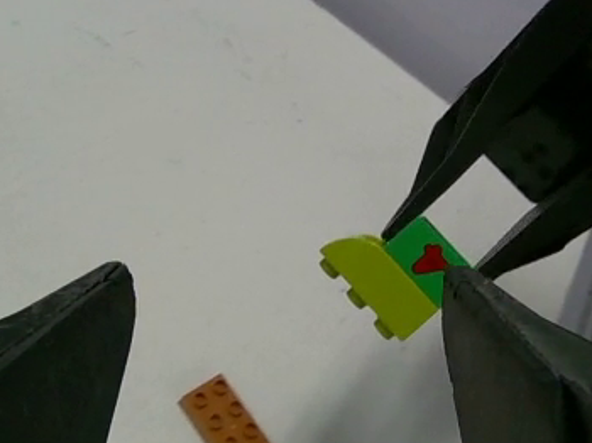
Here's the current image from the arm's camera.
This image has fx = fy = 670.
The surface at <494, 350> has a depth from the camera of 0.105 m.
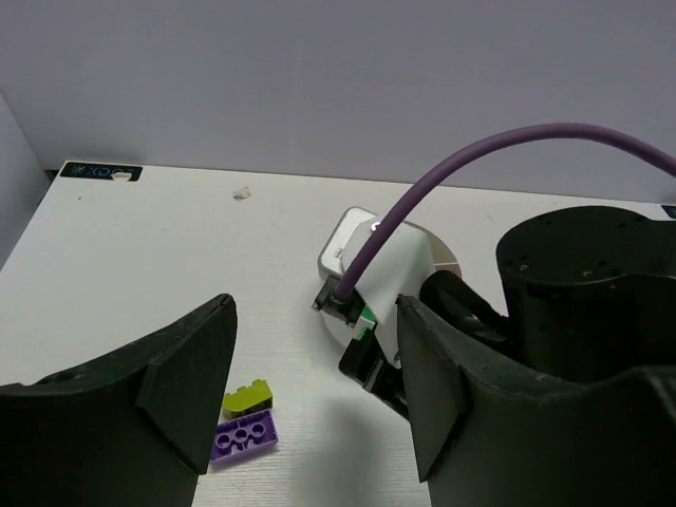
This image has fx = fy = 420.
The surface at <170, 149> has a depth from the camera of 0.614 m.
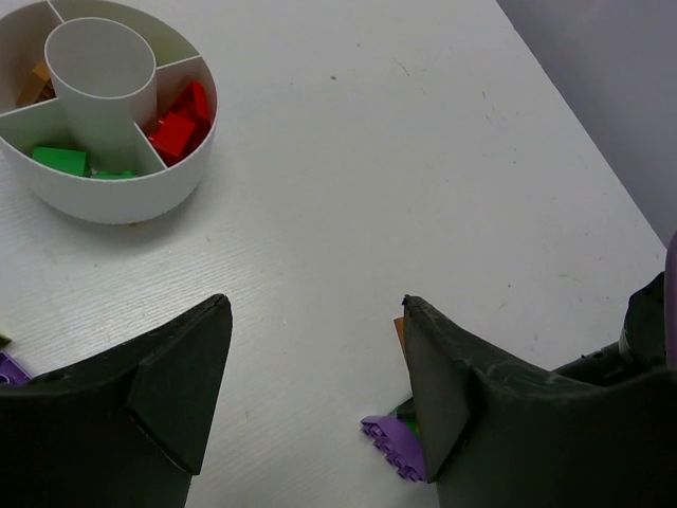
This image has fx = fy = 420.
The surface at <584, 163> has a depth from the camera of 0.618 m.
